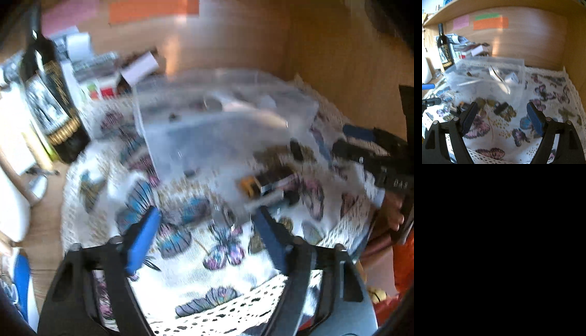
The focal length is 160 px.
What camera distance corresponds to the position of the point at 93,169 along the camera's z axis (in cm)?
17.7

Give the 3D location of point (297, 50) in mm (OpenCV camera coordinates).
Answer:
(286, -369, 338)

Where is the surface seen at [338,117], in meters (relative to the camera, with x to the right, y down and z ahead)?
(0.363, -0.136, 0.313)

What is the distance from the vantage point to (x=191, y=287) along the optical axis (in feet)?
0.337

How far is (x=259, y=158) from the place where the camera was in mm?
200

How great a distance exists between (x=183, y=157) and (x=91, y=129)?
0.209m

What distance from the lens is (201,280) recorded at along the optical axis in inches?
4.23

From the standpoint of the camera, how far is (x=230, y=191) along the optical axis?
0.553ft

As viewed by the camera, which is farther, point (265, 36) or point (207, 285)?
point (265, 36)

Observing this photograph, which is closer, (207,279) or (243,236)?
(207,279)

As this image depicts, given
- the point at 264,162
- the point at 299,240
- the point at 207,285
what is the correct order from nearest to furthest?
the point at 299,240, the point at 207,285, the point at 264,162

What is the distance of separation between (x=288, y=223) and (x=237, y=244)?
6.0 cm

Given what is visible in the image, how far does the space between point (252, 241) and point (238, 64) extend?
449 millimetres

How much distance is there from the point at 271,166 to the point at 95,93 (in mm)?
305

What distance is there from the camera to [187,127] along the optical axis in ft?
0.434

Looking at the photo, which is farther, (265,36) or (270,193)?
(265,36)

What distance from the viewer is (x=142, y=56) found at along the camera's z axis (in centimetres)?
23.2

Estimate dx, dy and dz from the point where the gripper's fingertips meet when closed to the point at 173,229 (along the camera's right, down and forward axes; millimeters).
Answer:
(-31, 24, 8)

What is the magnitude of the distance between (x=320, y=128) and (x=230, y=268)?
1.092 ft

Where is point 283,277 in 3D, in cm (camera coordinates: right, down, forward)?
(6.9, 10.0, 10.5)

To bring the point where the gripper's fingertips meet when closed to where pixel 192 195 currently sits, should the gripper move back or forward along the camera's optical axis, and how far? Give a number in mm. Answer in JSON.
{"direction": "forward", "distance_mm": 33}

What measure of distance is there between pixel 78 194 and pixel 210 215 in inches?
6.56

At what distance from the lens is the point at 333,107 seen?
0.316 meters

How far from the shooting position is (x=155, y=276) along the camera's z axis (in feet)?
0.350

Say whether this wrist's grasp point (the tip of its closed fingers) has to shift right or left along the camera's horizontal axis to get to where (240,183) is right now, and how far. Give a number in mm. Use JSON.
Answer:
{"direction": "right", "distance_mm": 38}

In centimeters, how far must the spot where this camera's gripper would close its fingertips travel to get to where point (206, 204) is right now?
2.8

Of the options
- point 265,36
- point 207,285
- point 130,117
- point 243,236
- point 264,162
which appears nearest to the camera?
point 207,285
